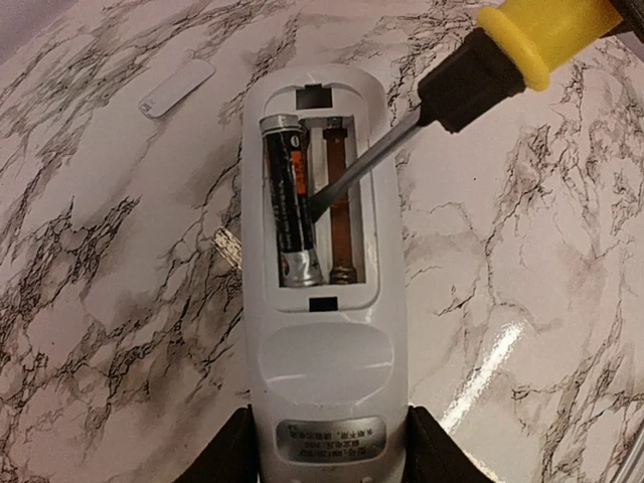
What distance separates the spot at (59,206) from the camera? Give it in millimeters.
Maybe 187 mm.
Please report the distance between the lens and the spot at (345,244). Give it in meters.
Approximately 0.088 m.
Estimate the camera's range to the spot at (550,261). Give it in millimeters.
About 191 mm.
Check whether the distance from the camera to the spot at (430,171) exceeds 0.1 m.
yes
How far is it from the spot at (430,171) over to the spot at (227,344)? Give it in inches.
approx 6.2 in
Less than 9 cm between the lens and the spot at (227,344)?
no
